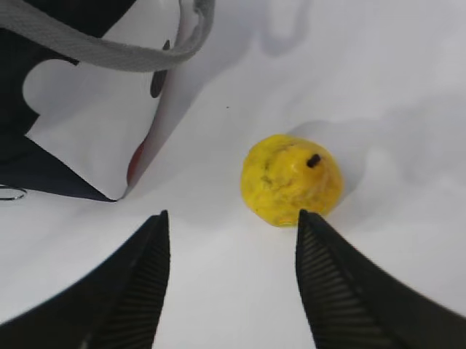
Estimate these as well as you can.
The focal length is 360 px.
(1) I'm aiming for the pear at column 290, row 180: left or right from here?
Solution: right
(2) 5.3 cm forward along the gripper axis — would that still leave it short of the pear at column 290, row 180?
Solution: Yep
